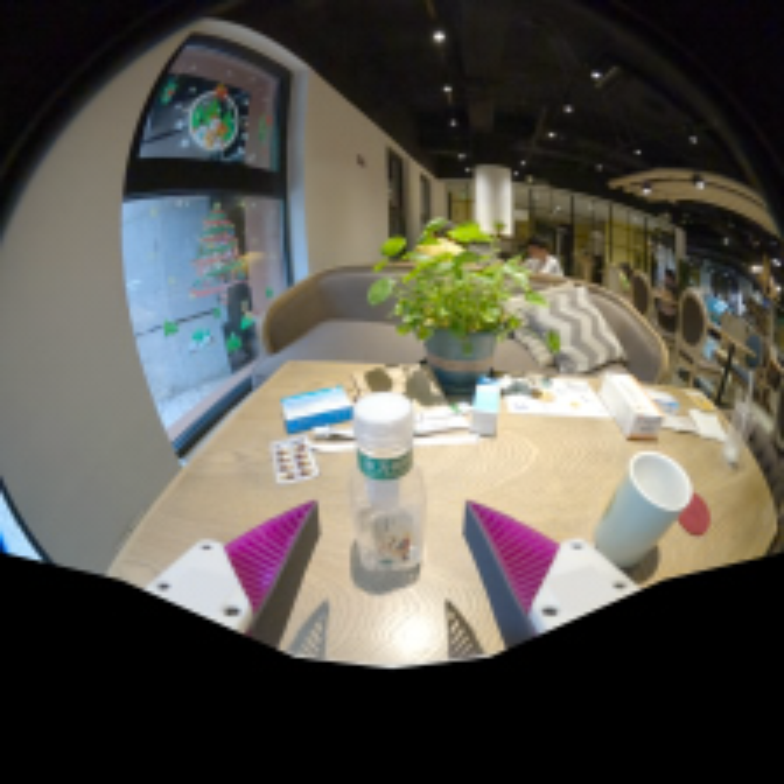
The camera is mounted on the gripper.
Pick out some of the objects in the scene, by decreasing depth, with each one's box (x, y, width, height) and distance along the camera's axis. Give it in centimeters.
1. chair: [606, 262, 24, 39]; 288.9 cm
2. chair: [630, 270, 24, 52]; 204.4 cm
3. grey sofa: [252, 266, 416, 119]; 152.4 cm
4. patterned cushion: [525, 287, 101, 87]; 110.3 cm
5. potted green plant: [368, 217, 178, 179]; 45.1 cm
6. blue and white box: [280, 385, 74, 49]; 45.0 cm
7. small light blue box: [472, 385, 28, 49]; 44.5 cm
8. white medicine box: [598, 374, 64, 67]; 39.8 cm
9. pill blister pack: [270, 438, 48, 45]; 39.1 cm
10. clear pill bottle: [350, 392, 77, 178]; 20.2 cm

